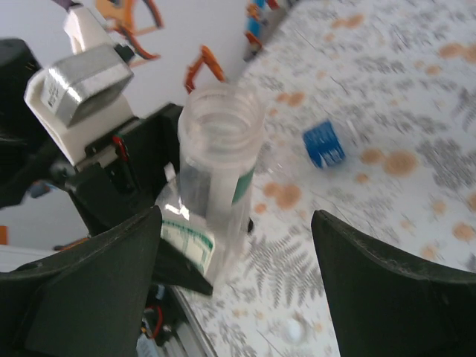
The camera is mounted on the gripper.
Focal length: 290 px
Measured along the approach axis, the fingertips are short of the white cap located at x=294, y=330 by 0.4 in.
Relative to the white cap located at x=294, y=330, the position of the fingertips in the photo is higher.
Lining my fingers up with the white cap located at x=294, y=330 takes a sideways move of 2.9 in right.
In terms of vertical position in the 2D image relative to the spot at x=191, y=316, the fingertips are further up.
